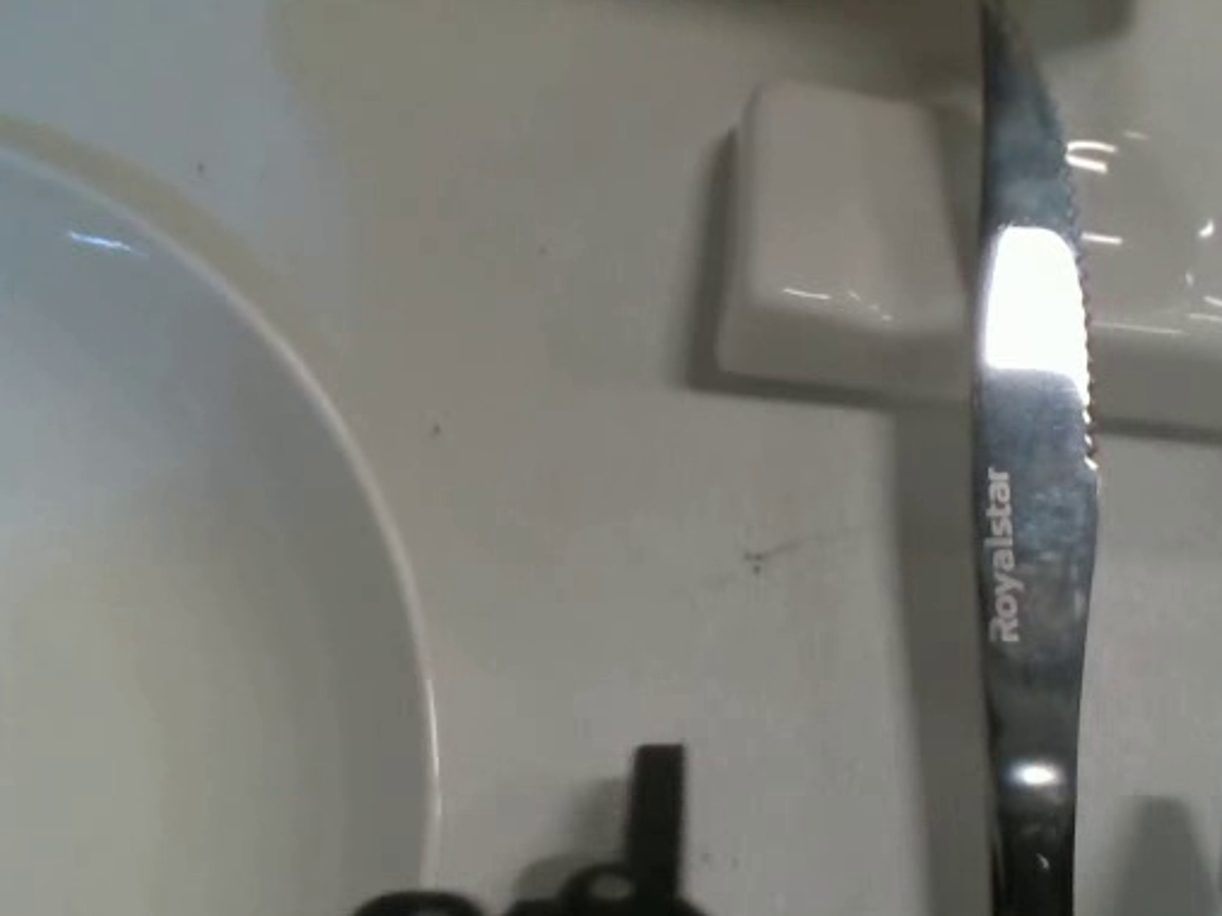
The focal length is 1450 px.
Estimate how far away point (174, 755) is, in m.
0.188
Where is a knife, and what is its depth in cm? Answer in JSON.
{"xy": [1025, 538], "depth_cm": 19.6}
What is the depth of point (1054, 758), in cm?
19.4
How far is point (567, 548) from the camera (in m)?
0.209
